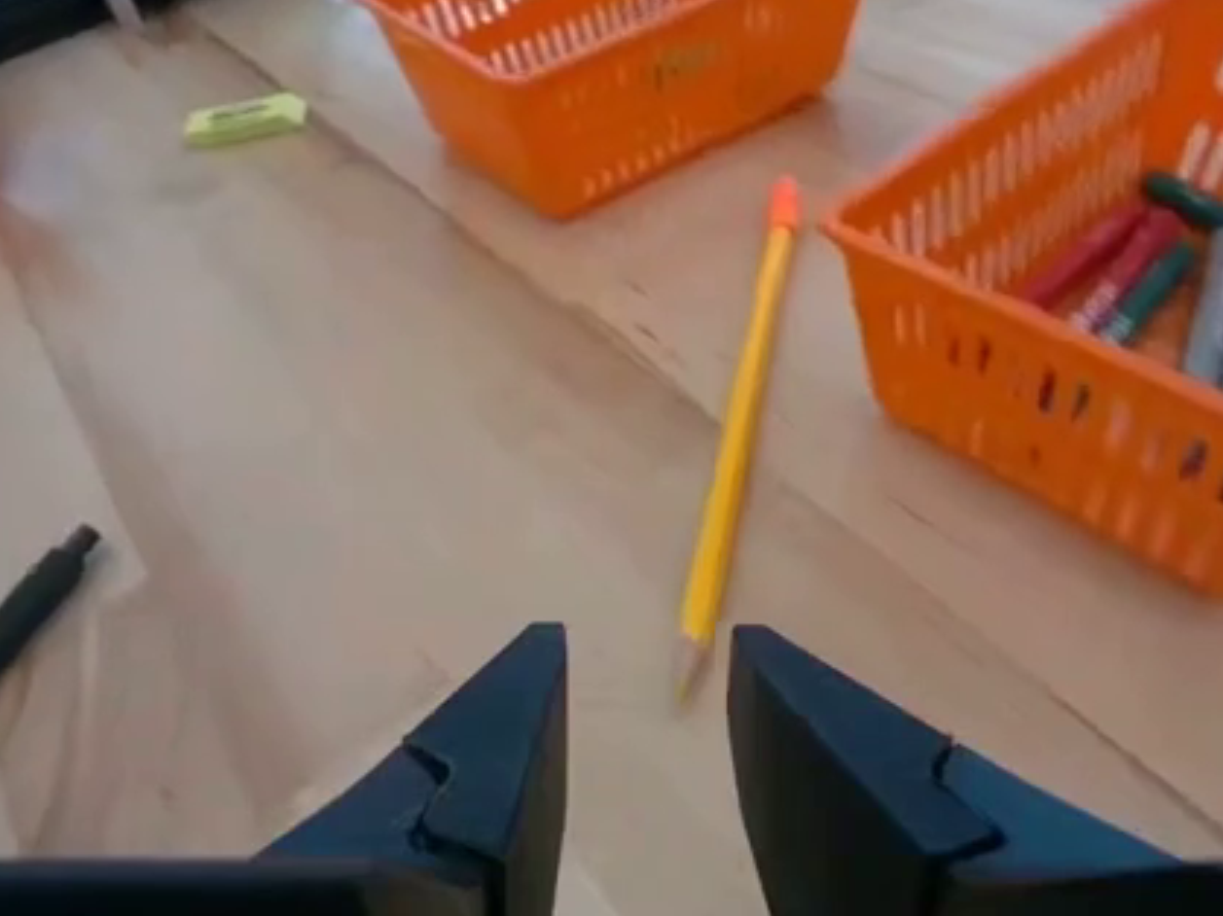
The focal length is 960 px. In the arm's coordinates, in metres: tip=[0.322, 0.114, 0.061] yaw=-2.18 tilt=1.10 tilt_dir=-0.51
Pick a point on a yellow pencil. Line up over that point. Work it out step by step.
Yellow pencil: at (754, 366)
Spot straight below the gripper: (713, 900)
Offset right in the image ≈ 0.024 m
Offset up in the image ≈ 0.134 m
Image right, in the arm's axes = (cos(yaw), sin(yaw)) = (cos(-2.18), sin(-2.18)) = (-0.572, -0.820)
Image up, in the arm's axes = (-sin(yaw), cos(yaw)) = (0.820, -0.572)
Move = offset right · image right + offset up · image up = 0.024 · (-0.572, -0.820) + 0.134 · (0.820, -0.572) = (0.096, -0.096) m
Goal = tip + move = (0.322, 0.114) + (0.096, -0.096) = (0.418, 0.018) m
Length of the move = √(0.096² + (-0.096)²) = 0.136 m
Lined up to begin with (within 0.02 m)? 0.136 ≥ 0.02, so no
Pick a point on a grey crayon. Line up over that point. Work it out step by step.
Grey crayon: at (1206, 342)
Spot straight below the gripper: (713, 900)
Offset right in the image ≈ 0.130 m
Offset up in the image ≈ 0.120 m
Image right, in the arm's axes = (cos(yaw), sin(yaw)) = (cos(-2.18), sin(-2.18)) = (-0.572, -0.820)
Image up, in the arm's axes = (-sin(yaw), cos(yaw)) = (0.820, -0.572)
Move = offset right · image right + offset up · image up = 0.130 · (-0.572, -0.820) + 0.120 · (0.820, -0.572) = (0.024, -0.175) m
Goal = tip + move = (0.322, 0.114) + (0.024, -0.175) = (0.346, -0.061) m
Length of the move = √(0.024² + (-0.175)²) = 0.177 m
Lined up to begin with (within 0.02 m)? 0.177 ≥ 0.02, so no
